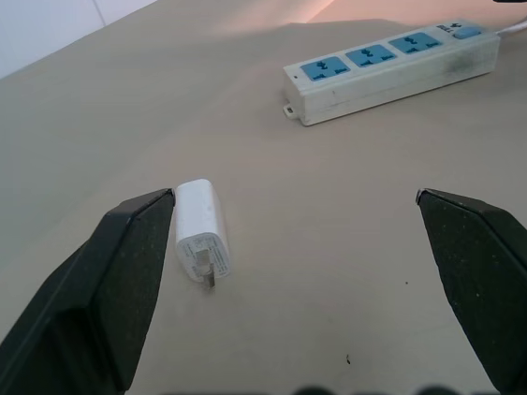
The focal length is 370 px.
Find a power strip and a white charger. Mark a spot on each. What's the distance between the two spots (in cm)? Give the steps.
Power strip: pixel (352, 80), depth ~ 30.3 cm
White charger: pixel (200, 245), depth ~ 20.8 cm
Difference in the image plane ~ 16.1 cm
Depth difference = 30.3 - 20.8 = 9.5 cm
Straight-line distance = sqrt(difference in the image plane**2 + depth difference**2) = sqrt(16.1**2 + 9.5**2) = 18.7 cm
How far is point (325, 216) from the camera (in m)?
0.24
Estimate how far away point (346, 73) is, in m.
0.31
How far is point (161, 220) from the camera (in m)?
0.09
